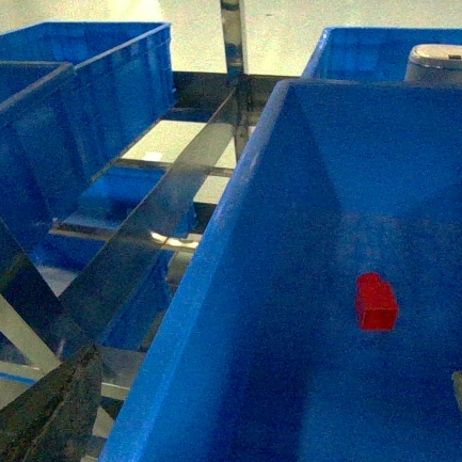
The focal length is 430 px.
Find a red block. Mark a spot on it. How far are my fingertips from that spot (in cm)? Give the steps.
Where the fingertips would meet: pixel (277, 361), depth ≈ 10.1 cm
Red block: pixel (376, 302), depth ≈ 41.2 cm
Ahead = object depth − fingertip depth = 41.2 − 10.1 = 31.1 cm
Right of the fingertips ≈ 12.3 cm
Down from the fingertips ≈ 1.4 cm
Distance = √(ahead² + right² + down²) = √(31.1² + 12.3² + 1.4²) = 33.5 cm
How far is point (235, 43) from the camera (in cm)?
84.3
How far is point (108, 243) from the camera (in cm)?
46.5
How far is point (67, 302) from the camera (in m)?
0.400
